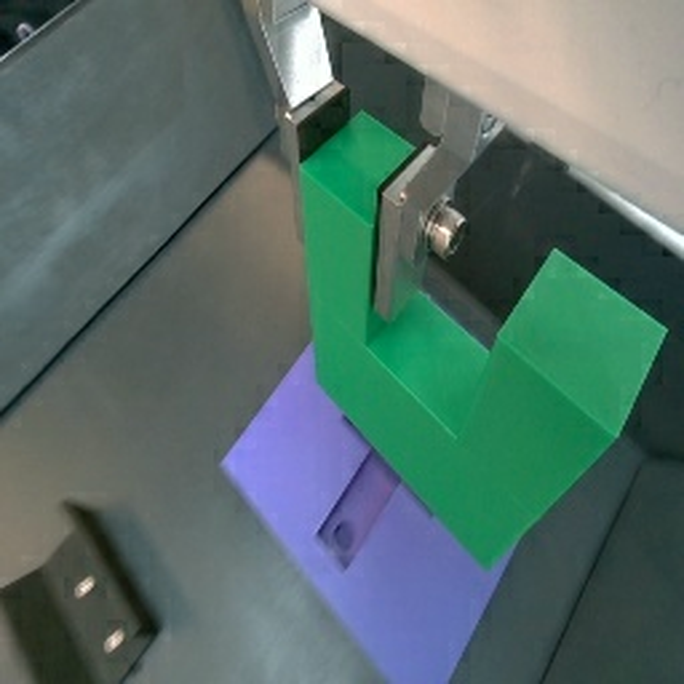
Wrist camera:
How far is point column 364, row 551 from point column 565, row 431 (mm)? 273 mm.
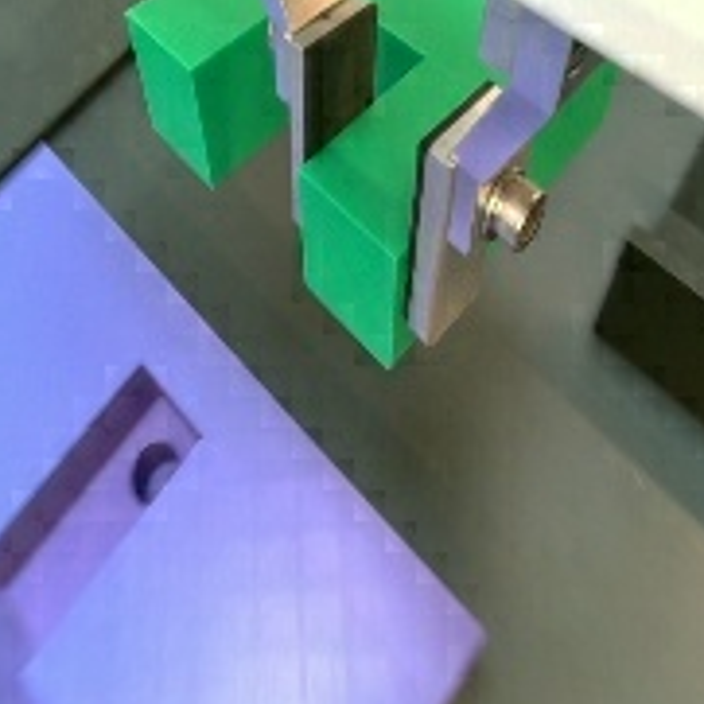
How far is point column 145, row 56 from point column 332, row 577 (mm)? 129 mm.
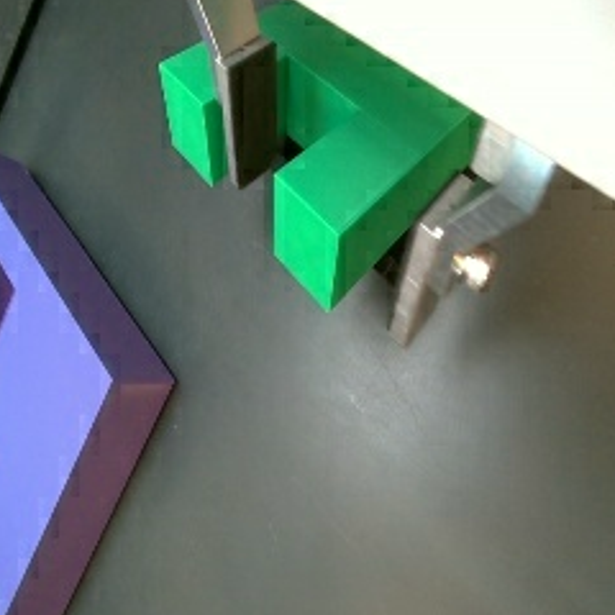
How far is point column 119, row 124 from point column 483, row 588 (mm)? 331 mm.
